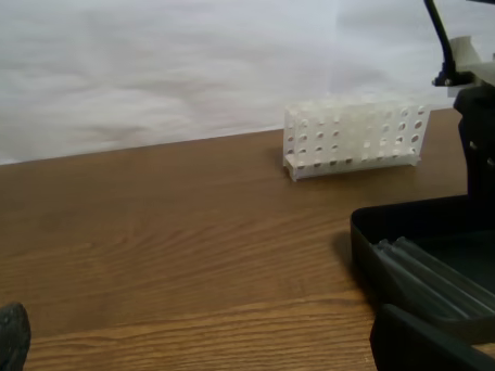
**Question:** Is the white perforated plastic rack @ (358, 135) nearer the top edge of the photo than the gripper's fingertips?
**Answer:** yes

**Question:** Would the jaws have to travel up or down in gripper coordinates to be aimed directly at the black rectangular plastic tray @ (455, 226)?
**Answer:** down

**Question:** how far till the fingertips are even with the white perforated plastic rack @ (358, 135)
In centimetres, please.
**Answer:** 37.6 centimetres

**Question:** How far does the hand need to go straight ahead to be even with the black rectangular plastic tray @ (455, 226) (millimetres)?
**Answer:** 236 millimetres

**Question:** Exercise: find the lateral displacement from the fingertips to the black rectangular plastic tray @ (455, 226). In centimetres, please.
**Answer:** right 25.1 centimetres

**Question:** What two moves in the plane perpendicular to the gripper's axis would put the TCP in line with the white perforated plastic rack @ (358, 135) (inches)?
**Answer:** right 7.7 inches; down 2.2 inches

